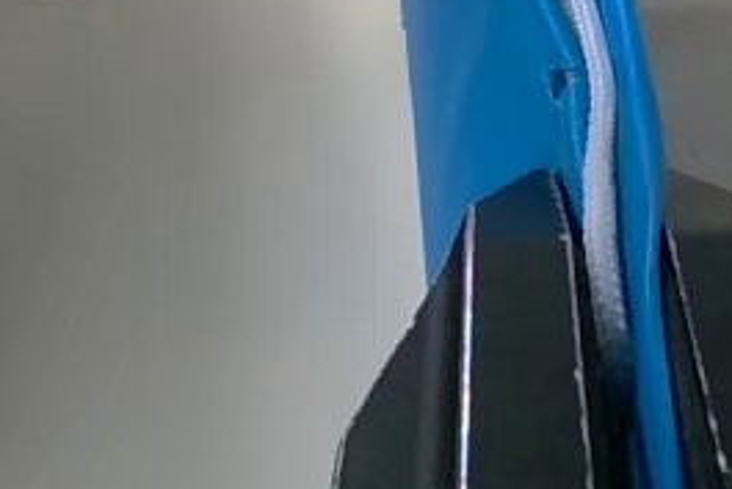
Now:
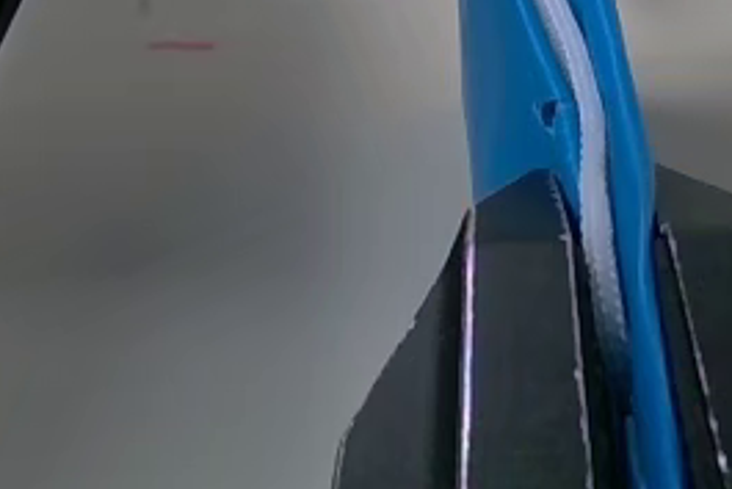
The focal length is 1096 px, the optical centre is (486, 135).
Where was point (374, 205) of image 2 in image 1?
[245, 97]
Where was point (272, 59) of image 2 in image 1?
out of view
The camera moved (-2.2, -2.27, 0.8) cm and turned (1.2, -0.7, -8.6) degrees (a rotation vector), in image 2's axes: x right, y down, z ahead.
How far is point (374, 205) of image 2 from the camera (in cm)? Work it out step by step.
In image 1: (245, 97)
Lens distortion: small
With the camera's turn undone = (245, 97) rotated by (-1.2, 0.7, 8.6) degrees = (266, 85)
Shift in y = 85 - 205 = -120 px
Pixels from centre = 85 - 135 = -50 px
Depth = (focal length * move down - pixels from centre * move ahead) / shift = (1096 * (-2.27) - (-50) * 0.8) / (-120) = (-2487.92 - (-40)) / (-120) = -2447.92 / (-120) = 20.4 cm
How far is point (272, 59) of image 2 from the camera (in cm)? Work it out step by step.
In image 1: out of view, so can't triangulate
Depth: about 24.5 cm
